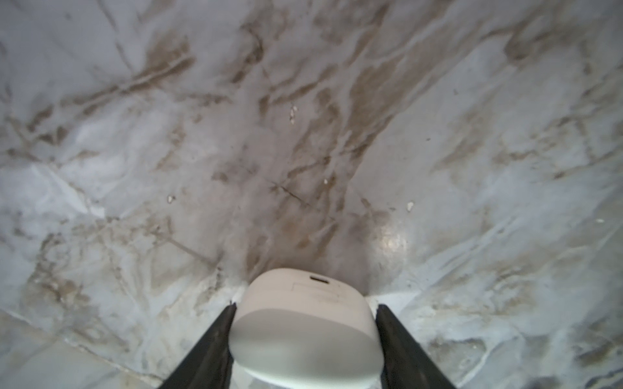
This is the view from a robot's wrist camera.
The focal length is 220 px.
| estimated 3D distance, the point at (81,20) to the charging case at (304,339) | 0.132 m |
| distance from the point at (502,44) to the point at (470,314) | 0.108 m |
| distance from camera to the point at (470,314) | 0.106 m |
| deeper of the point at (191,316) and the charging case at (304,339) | the point at (191,316) |
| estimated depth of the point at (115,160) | 0.093 m |
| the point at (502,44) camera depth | 0.073 m |
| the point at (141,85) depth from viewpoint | 0.083 m |
